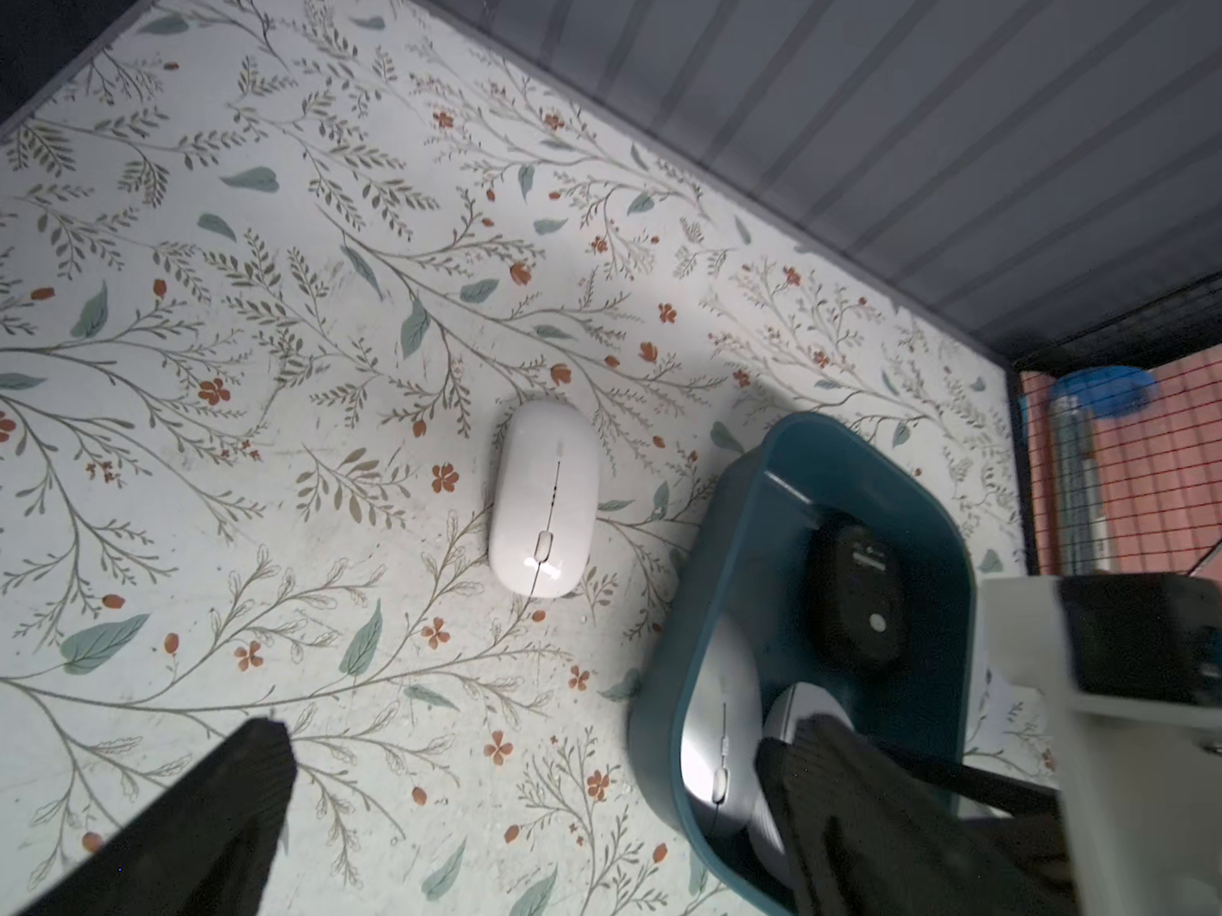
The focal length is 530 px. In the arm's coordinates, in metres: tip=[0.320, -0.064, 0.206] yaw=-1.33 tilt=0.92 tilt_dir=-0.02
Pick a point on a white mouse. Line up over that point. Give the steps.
White mouse: pixel (547, 476)
Spot straight below the gripper: (406, 705)
Gap right in the picture ≈ 0.064 m
Gap up in the picture ≈ 0.108 m
Picture right, in the arm's axes = (cos(yaw), sin(yaw)) = (cos(-1.33), sin(-1.33)) = (0.238, -0.971)
Picture up, in the arm's axes = (-sin(yaw), cos(yaw)) = (0.971, 0.238)
Move = gap right × picture right + gap up × picture up = 0.064 × (0.238, -0.971) + 0.108 × (0.971, 0.238) = (0.120, -0.036) m
Target = tip + move = (0.320, -0.064) + (0.120, -0.036) = (0.440, -0.100) m
Length of the move = √(0.120² + (-0.036)²) = 0.125 m
Lined up already (within 0.02 m)? 0.125 ≥ 0.02, so no
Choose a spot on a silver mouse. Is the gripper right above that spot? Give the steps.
Silver mouse: pixel (720, 730)
Spot straight below the gripper: (406, 705)
Gap right in the picture ≈ 0.162 m
Gap up in the picture ≈ -0.012 m
Picture right, in the arm's axes = (cos(yaw), sin(yaw)) = (cos(-1.33), sin(-1.33)) = (0.238, -0.971)
Picture up, in the arm's axes = (-sin(yaw), cos(yaw)) = (0.971, 0.238)
Move = gap right × picture right + gap up × picture up = 0.162 × (0.238, -0.971) + (-0.012) × (0.971, 0.238) = (0.027, -0.160) m
Target = tip + move = (0.320, -0.064) + (0.027, -0.160) = (0.347, -0.224) m
Length of the move = √(0.027² + (-0.160)²) = 0.162 m
Lined up (within 0.02 m)? 0.162 ≥ 0.02, so no
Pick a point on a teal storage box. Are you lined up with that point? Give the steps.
Teal storage box: pixel (815, 467)
Spot straight below the gripper: (406, 705)
Gap right in the picture ≈ 0.253 m
Gap up in the picture ≈ 0.134 m
Picture right, in the arm's axes = (cos(yaw), sin(yaw)) = (cos(-1.33), sin(-1.33)) = (0.238, -0.971)
Picture up, in the arm's axes = (-sin(yaw), cos(yaw)) = (0.971, 0.238)
Move = gap right × picture right + gap up × picture up = 0.253 × (0.238, -0.971) + 0.134 × (0.971, 0.238) = (0.190, -0.214) m
Target = tip + move = (0.320, -0.064) + (0.190, -0.214) = (0.510, -0.278) m
Length of the move = √(0.190² + (-0.214)²) = 0.286 m
Lined up (within 0.02 m)? 0.286 ≥ 0.02, so no
